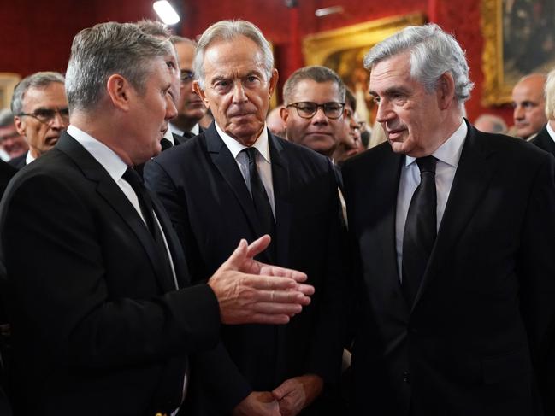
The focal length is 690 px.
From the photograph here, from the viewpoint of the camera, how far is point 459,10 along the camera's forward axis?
7363 mm

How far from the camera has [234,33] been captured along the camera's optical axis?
257cm

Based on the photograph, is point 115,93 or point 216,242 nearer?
point 115,93

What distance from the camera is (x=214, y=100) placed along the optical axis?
8.47 feet

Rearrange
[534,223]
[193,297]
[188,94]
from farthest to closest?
1. [188,94]
2. [534,223]
3. [193,297]

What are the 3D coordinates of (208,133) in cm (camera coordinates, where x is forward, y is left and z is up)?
(258, 26, 28)

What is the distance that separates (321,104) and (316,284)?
119 centimetres

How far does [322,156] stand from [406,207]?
426 mm

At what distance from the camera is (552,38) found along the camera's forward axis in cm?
679

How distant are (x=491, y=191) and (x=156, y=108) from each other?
1136 millimetres

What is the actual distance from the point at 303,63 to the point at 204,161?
274 inches

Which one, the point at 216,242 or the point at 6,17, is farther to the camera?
the point at 6,17

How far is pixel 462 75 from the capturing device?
2500mm

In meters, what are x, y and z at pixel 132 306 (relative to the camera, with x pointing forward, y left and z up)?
(1.79, 0.37, -0.25)

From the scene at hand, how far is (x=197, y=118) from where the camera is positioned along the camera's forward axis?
147 inches

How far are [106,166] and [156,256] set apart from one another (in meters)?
0.29

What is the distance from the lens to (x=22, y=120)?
13.8 ft

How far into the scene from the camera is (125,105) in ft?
6.50

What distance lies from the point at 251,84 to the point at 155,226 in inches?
31.1

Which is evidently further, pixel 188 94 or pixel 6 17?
pixel 6 17

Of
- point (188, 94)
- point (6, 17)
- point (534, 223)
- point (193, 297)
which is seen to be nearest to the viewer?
point (193, 297)

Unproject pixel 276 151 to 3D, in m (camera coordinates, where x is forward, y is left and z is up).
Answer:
(2.60, 0.00, 0.21)

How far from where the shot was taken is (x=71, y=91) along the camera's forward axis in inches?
78.1
